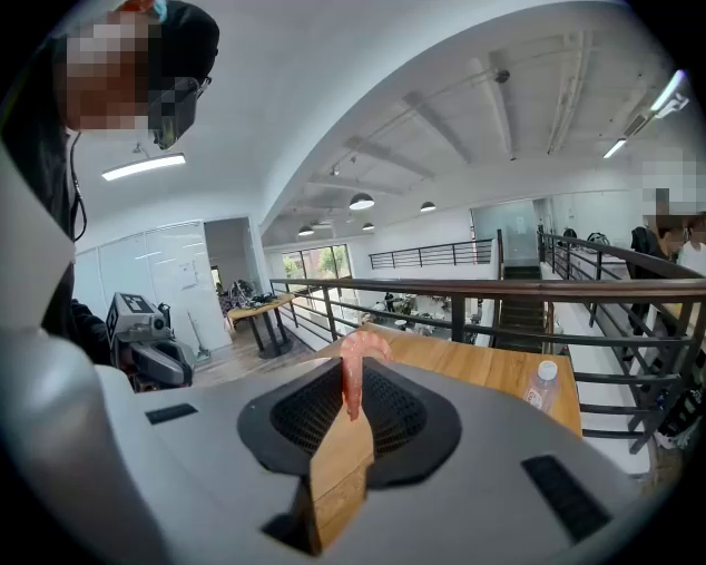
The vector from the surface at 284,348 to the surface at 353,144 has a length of three hundred thirty-three centimetres.
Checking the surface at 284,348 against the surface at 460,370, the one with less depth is the surface at 460,370.
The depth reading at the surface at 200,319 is one hundred eighty-seven centimetres.
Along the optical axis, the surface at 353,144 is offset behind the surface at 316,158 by one hundred forty-two centimetres.
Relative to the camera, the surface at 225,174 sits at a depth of one hundred eighty-nine centimetres.
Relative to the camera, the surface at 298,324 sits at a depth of two hundred twenty-eight centimetres.
